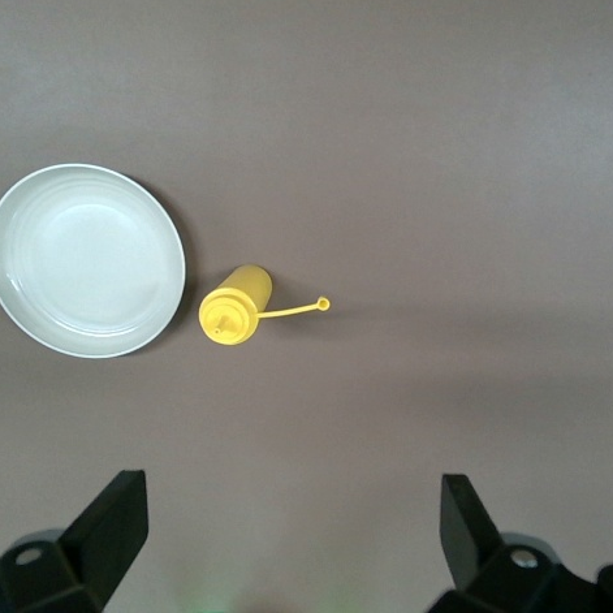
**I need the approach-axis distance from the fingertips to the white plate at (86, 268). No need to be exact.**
37 centimeters

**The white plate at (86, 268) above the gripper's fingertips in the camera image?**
yes

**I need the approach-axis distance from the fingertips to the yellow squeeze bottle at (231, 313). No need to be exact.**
23 centimeters

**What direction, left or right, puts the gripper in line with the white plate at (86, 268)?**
left

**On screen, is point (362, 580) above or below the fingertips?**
below

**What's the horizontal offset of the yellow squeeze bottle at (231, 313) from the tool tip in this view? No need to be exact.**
left: 6 centimeters

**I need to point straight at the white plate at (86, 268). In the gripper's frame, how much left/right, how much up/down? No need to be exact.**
left: 24 centimeters, up: 5 centimeters

